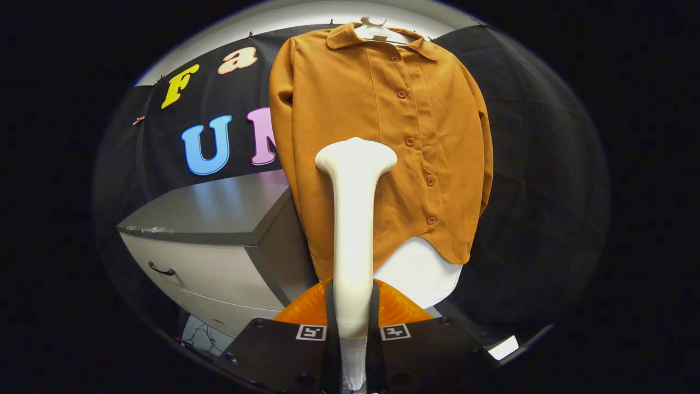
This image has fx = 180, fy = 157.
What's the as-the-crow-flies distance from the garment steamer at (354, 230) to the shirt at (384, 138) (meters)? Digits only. 0.199
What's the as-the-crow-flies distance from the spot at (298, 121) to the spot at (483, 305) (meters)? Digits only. 1.028
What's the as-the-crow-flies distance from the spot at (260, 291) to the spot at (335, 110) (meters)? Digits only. 0.310
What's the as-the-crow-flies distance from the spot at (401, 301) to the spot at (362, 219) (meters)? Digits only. 0.077
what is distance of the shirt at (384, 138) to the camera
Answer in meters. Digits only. 0.266
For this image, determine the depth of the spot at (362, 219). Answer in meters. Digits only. 0.142
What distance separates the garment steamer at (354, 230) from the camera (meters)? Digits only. 0.137
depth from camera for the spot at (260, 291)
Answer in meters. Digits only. 0.168
